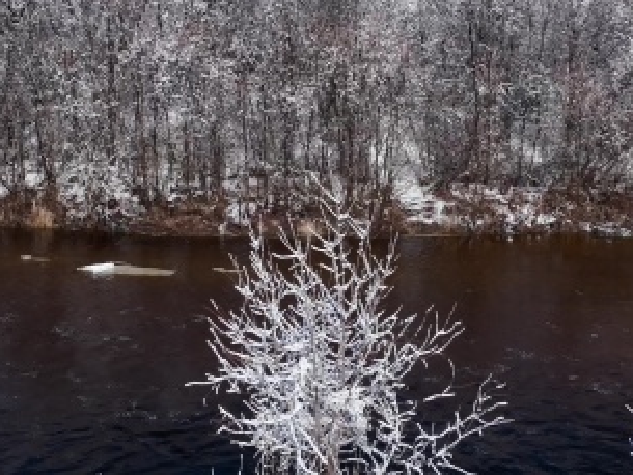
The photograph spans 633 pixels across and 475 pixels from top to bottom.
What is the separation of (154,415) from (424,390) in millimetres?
4152

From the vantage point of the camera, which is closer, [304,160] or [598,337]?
[598,337]

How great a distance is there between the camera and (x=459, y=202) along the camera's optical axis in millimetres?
28263

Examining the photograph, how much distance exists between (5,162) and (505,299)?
63.6 feet

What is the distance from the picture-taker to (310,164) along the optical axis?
1179 inches

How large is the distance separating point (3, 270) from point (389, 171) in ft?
43.1

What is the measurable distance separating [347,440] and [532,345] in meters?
8.30

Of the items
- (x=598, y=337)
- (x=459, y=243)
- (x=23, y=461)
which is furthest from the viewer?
(x=459, y=243)

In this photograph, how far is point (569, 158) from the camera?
2891cm

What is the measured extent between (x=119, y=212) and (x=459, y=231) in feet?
37.4

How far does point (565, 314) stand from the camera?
17.4 m

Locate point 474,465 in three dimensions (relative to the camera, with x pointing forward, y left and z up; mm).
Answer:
(10445, -1996, -2870)

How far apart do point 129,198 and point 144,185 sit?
0.76 metres

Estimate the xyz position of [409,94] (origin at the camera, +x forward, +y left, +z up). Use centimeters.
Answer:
(2904, -332, 507)

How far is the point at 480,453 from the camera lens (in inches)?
424

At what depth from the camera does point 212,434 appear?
38.1ft

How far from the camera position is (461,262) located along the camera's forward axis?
22.7 meters

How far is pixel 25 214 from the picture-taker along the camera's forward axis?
93.3ft

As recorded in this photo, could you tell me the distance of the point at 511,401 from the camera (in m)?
12.5

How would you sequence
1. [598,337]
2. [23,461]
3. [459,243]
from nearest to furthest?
[23,461] → [598,337] → [459,243]

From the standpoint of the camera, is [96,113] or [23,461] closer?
[23,461]

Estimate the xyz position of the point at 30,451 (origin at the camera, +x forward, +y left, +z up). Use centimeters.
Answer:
(1130, 376, -281)
